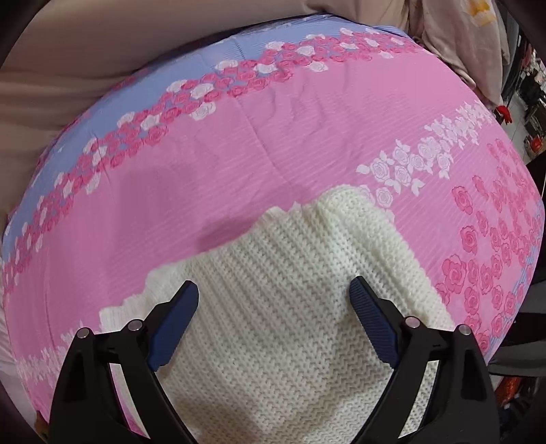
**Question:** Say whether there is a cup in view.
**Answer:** No, no cup is visible.

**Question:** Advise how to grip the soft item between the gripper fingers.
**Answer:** Pinch a fold gently, then lift slowly.

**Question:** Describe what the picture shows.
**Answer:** Two dark gripper fingers are over a cream-white textured cloth lying on a pink surface with a floral pattern and a blue-purple area along its edge.

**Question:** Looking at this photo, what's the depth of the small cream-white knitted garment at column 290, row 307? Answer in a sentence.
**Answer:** Seen from the camera, the small cream-white knitted garment at column 290, row 307 lies at a depth of 10.8 cm.

